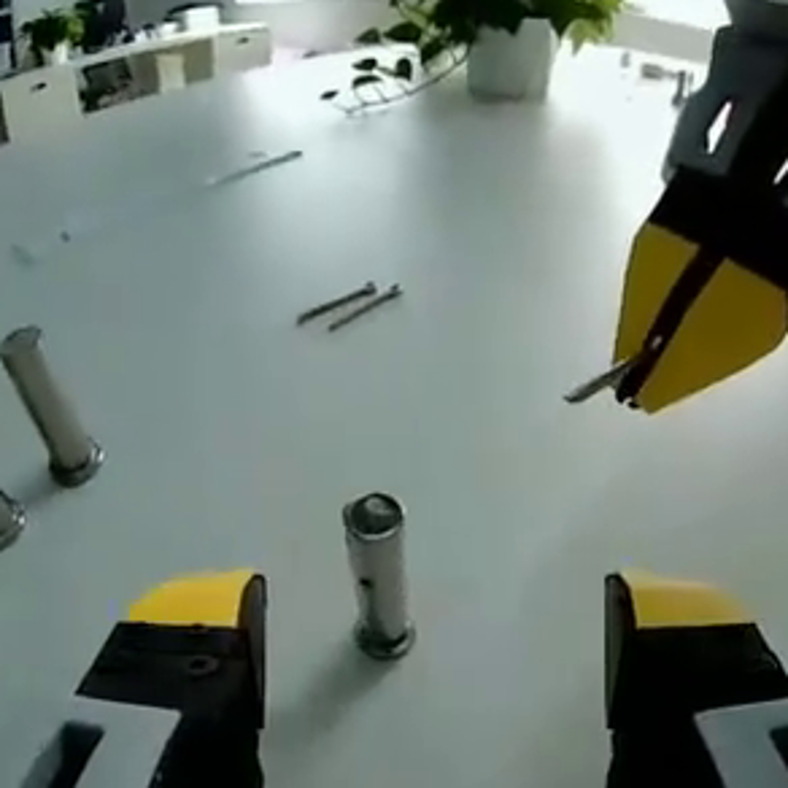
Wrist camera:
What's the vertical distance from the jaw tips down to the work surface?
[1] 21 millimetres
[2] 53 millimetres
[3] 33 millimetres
[2] 53 millimetres
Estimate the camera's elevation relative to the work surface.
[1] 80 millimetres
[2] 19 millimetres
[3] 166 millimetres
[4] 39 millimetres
[3] 166 millimetres
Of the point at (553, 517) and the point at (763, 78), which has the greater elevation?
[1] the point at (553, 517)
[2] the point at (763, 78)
[2] the point at (763, 78)
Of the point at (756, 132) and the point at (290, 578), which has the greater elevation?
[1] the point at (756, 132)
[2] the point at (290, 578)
[1] the point at (756, 132)
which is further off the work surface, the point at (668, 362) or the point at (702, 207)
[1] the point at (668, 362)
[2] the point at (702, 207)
[2] the point at (702, 207)
